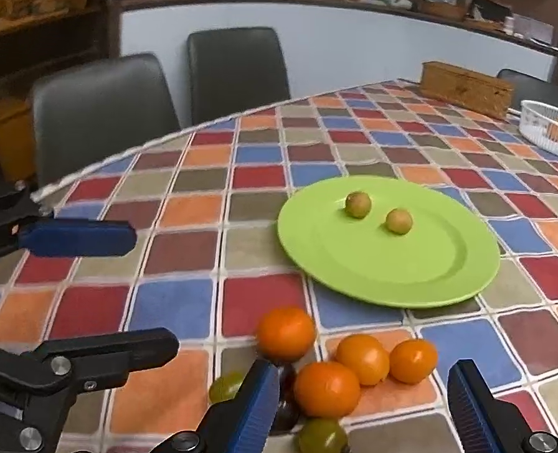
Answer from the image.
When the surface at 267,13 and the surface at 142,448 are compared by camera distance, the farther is the surface at 267,13.
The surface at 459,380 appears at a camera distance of 10cm.
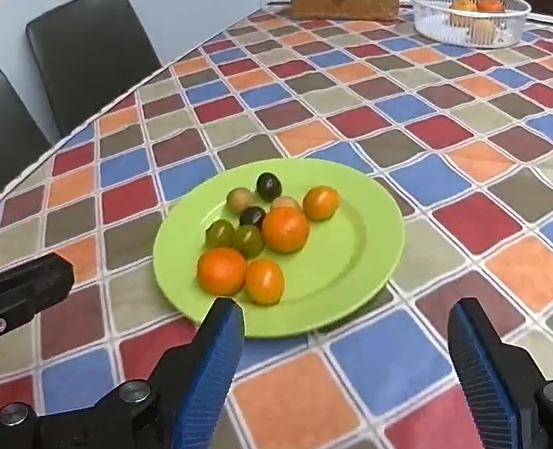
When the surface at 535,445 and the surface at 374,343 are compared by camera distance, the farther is the surface at 374,343.
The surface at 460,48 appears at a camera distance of 73cm.
